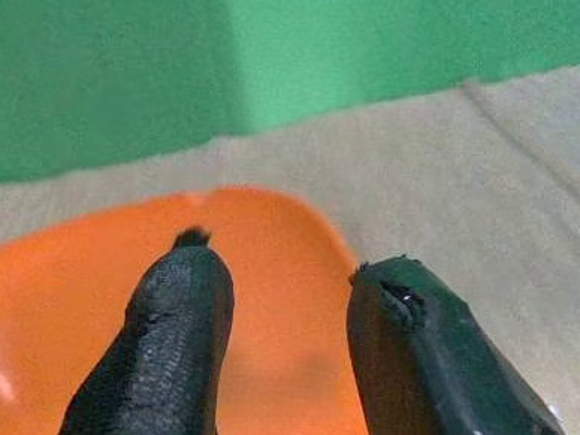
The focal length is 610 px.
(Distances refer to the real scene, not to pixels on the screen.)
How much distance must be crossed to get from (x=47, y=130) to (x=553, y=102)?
0.308 m

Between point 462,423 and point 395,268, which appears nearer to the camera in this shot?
point 462,423

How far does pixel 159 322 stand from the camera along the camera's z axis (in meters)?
0.071

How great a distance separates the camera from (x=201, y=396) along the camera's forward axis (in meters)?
0.064

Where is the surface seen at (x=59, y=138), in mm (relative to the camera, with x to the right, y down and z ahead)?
(-143, -49, 369)

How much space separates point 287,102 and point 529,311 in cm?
20.7

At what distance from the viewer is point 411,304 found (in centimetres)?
7.8

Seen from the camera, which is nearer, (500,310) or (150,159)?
(500,310)

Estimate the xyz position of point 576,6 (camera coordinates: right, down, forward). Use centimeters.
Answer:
(17.6, -13.0, 39.7)

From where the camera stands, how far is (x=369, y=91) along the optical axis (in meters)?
0.399

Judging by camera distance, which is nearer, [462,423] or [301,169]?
[462,423]

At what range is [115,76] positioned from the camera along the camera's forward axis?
0.358 meters

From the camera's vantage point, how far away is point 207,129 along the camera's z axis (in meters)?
0.388

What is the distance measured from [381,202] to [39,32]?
0.212 meters

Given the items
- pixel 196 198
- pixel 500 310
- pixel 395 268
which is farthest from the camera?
pixel 196 198

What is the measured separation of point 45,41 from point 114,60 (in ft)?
0.129

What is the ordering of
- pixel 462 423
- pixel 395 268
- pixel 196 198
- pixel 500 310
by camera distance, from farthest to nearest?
1. pixel 196 198
2. pixel 500 310
3. pixel 395 268
4. pixel 462 423

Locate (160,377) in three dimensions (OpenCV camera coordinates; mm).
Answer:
(-14, 17, 63)

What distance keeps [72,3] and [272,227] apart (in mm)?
172

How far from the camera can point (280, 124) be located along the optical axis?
1.306ft

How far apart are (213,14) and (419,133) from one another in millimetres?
139

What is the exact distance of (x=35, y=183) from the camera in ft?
1.233

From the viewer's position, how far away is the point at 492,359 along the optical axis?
70 millimetres
